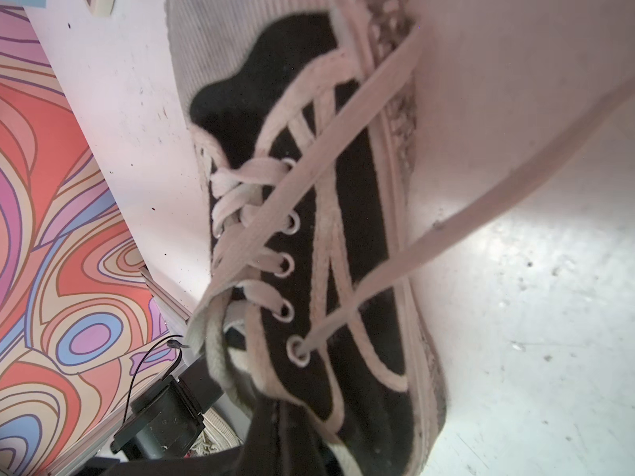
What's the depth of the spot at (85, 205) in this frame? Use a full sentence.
The estimated depth of the spot at (85, 205) from the camera is 455 millimeters.
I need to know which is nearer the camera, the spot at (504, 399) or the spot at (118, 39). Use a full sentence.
Measured from the camera, the closer of the spot at (504, 399) and the spot at (118, 39) is the spot at (504, 399).
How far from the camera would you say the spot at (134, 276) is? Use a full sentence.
Seen from the camera, the spot at (134, 276) lies at a depth of 552 millimeters.
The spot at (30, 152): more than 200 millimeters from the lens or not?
Yes
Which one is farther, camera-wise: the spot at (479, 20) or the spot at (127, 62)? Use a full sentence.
In terms of distance to the camera, between the spot at (479, 20) and the spot at (127, 62) the larger belongs to the spot at (127, 62).
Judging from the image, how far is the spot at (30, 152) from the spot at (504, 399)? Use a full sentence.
A string stretched from the spot at (30, 152) to the spot at (504, 399) would measure 636 millimeters.
